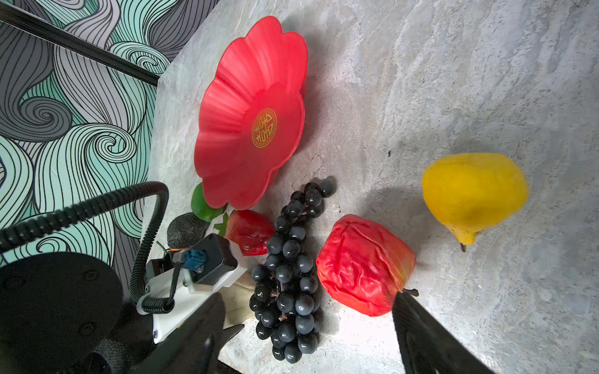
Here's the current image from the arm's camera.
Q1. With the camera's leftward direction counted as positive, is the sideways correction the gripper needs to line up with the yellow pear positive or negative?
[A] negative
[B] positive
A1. [A] negative

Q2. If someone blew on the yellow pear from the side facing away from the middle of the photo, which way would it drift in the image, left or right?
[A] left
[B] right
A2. [A] left

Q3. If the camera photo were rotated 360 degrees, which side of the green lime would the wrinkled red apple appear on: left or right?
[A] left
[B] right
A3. [B] right

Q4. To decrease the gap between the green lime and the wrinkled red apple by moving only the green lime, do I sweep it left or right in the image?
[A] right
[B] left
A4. [A] right

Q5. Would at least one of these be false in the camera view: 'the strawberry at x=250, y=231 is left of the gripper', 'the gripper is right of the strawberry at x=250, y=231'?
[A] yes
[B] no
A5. [B] no

